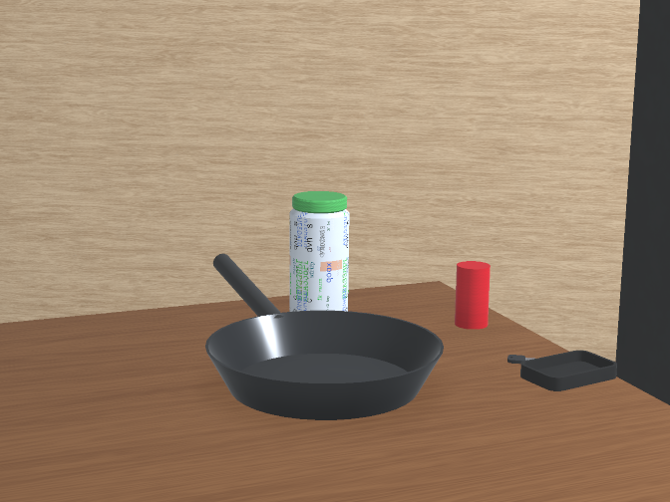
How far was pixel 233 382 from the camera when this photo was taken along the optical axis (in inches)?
46.45

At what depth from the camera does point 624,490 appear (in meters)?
1.01

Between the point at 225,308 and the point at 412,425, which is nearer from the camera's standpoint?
the point at 412,425

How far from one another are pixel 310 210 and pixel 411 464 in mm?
430

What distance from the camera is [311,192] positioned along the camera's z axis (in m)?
1.46

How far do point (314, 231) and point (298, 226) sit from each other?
2.1 cm

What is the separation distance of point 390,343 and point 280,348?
119 millimetres

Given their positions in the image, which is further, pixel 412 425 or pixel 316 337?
pixel 316 337

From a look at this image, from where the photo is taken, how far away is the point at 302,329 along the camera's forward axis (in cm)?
134.6

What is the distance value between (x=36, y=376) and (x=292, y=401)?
294mm

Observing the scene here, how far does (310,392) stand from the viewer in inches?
44.66

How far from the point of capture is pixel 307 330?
134.7 centimetres

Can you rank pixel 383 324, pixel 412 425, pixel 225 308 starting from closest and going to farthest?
1. pixel 412 425
2. pixel 383 324
3. pixel 225 308

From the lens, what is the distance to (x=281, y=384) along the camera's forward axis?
3.725 ft

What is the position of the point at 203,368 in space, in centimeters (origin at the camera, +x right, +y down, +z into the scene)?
(-13.8, 12.4, 130.2)

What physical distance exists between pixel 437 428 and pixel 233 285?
37.7cm

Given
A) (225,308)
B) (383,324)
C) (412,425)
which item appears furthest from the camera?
(225,308)

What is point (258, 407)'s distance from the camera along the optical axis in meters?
1.18

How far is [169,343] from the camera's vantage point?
138.4 cm

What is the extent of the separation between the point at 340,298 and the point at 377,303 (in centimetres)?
12.1

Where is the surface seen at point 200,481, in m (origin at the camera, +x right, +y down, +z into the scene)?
(-0.111, 0.191, 1.022)

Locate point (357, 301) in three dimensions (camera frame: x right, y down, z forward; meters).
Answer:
(0.028, 0.064, 1.560)

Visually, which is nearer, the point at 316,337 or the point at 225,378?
the point at 225,378
